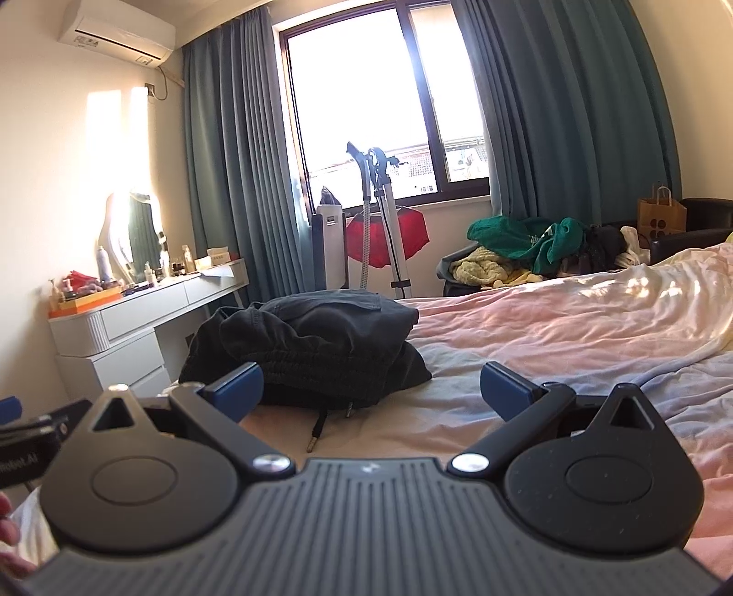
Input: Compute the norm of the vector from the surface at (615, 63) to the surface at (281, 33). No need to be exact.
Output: Somewhere around 2.2 m.
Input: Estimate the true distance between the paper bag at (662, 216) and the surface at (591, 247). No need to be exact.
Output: Best guess: 0.6 m.
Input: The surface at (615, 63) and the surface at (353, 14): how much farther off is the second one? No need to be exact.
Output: By about 0.5 m.
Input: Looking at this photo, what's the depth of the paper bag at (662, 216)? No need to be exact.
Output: I'd estimate 1.2 m.
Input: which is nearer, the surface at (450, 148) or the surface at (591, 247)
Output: I'd say the surface at (591, 247).
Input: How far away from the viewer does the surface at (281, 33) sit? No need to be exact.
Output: About 1.9 m.
